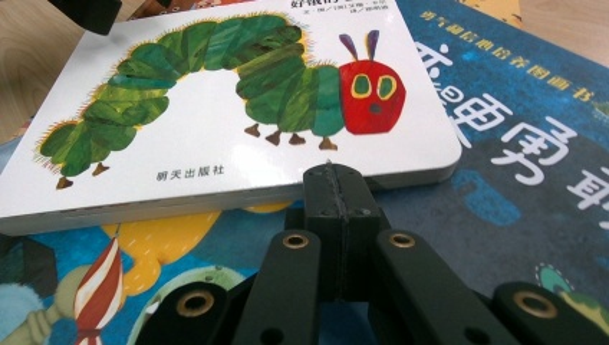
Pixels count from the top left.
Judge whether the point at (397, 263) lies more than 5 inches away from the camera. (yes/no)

No.

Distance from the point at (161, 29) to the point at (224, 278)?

5.8 inches.

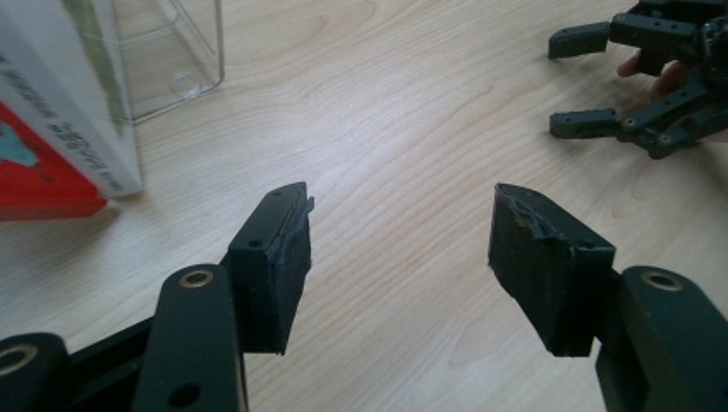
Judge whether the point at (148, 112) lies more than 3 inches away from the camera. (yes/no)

Yes.

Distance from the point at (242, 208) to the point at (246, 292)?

5.4 inches.

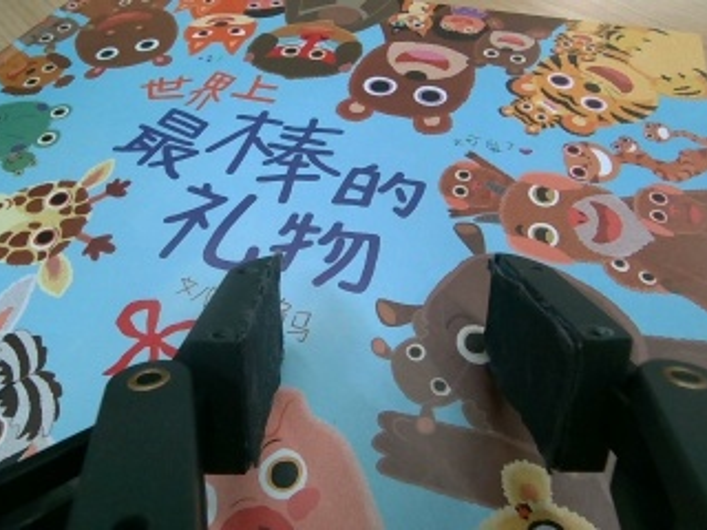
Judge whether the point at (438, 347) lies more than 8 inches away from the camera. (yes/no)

No.

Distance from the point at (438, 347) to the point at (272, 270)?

1.7 inches.

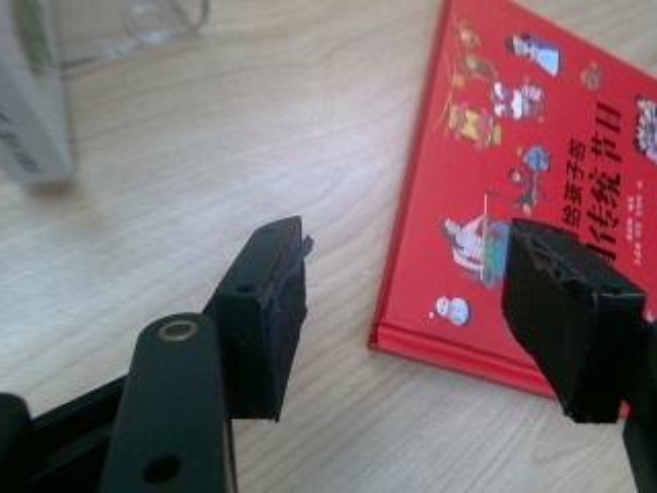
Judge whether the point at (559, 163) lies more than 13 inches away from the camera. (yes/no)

No.

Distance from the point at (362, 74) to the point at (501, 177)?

2.8 inches.

